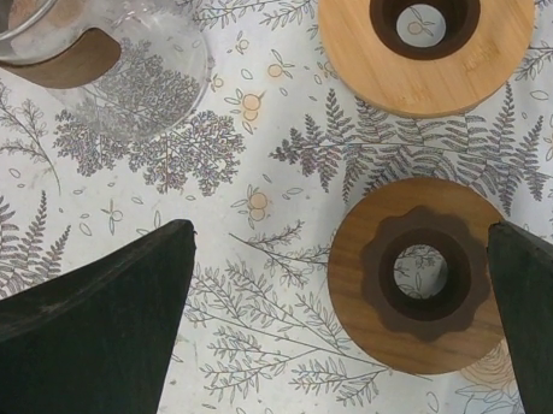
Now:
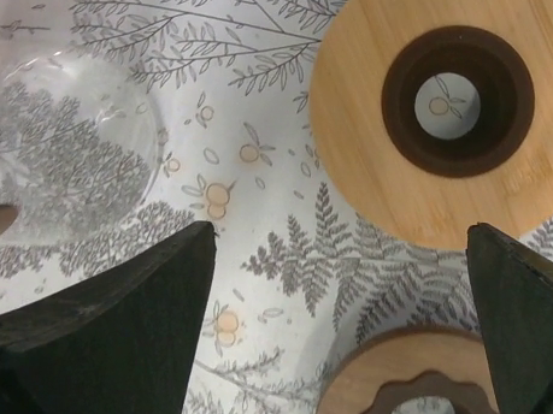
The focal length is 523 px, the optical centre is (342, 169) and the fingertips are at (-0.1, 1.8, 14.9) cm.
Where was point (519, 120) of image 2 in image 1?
[470, 18]
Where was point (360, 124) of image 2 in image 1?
[356, 29]
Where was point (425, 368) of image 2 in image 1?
[416, 205]
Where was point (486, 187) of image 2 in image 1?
[450, 65]
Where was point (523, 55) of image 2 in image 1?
out of view
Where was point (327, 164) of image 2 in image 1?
[333, 63]
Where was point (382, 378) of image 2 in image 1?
[381, 216]
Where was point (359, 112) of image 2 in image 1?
[354, 20]
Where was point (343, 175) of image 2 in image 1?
[345, 64]
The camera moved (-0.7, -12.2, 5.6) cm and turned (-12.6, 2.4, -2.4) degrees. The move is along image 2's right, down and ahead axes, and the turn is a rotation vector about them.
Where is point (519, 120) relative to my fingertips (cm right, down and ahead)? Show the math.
Same point in image 1: (470, 18)
Lens distortion: small
Without the rotation = (470, 18) rotated by (12.6, -2.4, 2.4) degrees = (467, -109)
Shift in y = -109 - 120 = -229 px
Pixels from centre = -109 - 169 = -278 px
Depth = (focal length · move down - pixels from centre · move ahead) / shift = (523 · (-12.2) - (-278) · 5.6) / (-229) = (-6380.6 - (-1556.8)) / (-229) = -4823.8 / (-229) = 21.1 cm
Right of the camera = (x - centre x) · depth / focal length = (519 - 342) · 21.1 / 523 = 7.1 cm
Down from the camera = (y - centre y) · depth / focal length = (120 - 169) · 21.1 / 523 = -2.0 cm
From the fingertips = (right, down, depth) - fingertips = (7.1, -2.0, 21.1) - (-0.1, 1.8, 14.9) = (7.2, -3.8, 6.2) cm
Between the fingers? no
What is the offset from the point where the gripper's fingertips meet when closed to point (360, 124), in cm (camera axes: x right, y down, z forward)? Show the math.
Same point in image 1: (356, 29)
Lens distortion: small
Without the rotation = (356, 29) rotated by (12.6, -2.4, 2.4) degrees = (343, -104)
Shift in y = -104 - 124 = -228 px
Pixels from centre = -104 - 169 = -273 px
Depth = (focal length · move down - pixels from centre · move ahead) / shift = (523 · (-12.2) - (-273) · 5.6) / (-228) = (-6380.6 - (-1528.8)) / (-228) = -4851.8 / (-228) = 21.3 cm
Right of the camera = (x - centre x) · depth / focal length = (360 - 342) · 21.3 / 523 = 0.7 cm
Down from the camera = (y - centre y) · depth / focal length = (124 - 169) · 21.3 / 523 = -1.8 cm
From the fingertips = (right, down, depth) - fingertips = (0.7, -1.8, 21.3) - (-0.1, 1.8, 14.9) = (0.8, -3.6, 6.4) cm
Between the fingers? no
